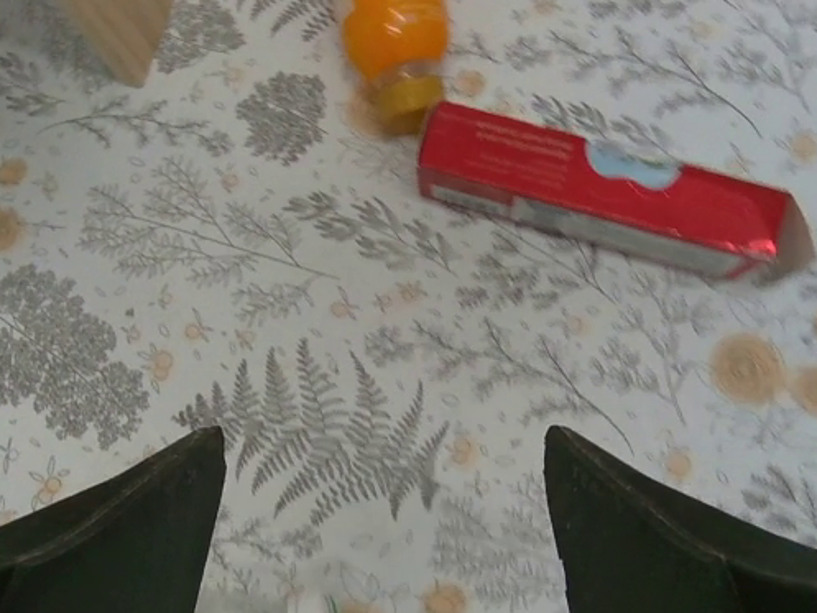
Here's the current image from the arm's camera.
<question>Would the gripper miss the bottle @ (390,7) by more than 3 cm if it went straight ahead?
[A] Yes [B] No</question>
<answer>B</answer>
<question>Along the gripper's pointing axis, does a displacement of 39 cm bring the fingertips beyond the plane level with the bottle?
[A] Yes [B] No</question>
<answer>A</answer>
